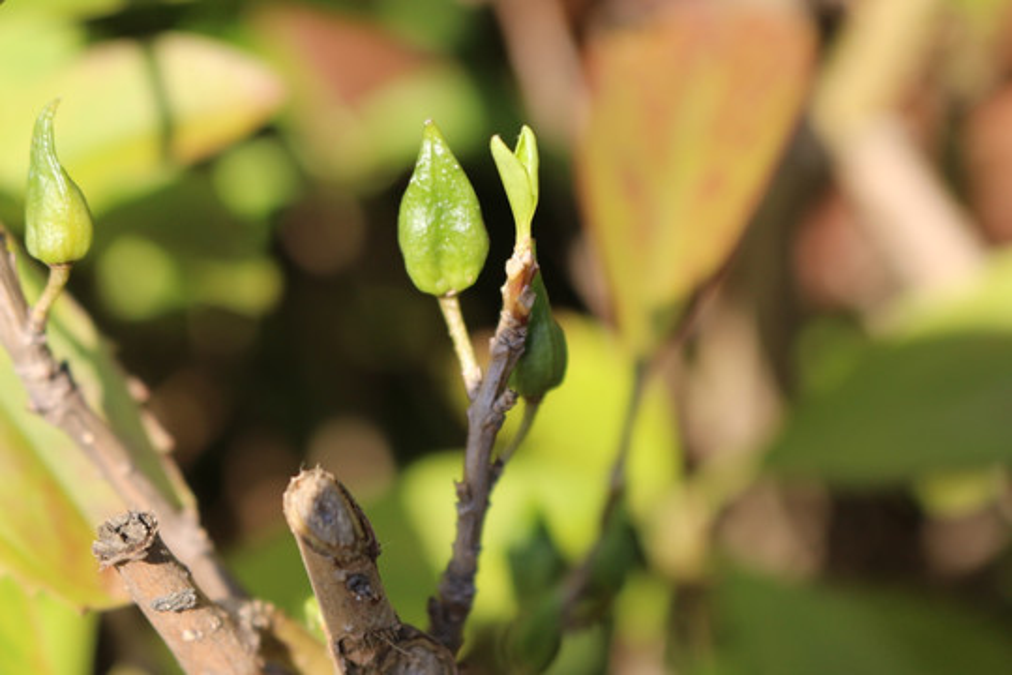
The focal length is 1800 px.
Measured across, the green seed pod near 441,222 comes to 0.008m.
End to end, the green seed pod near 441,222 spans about 0.016m.
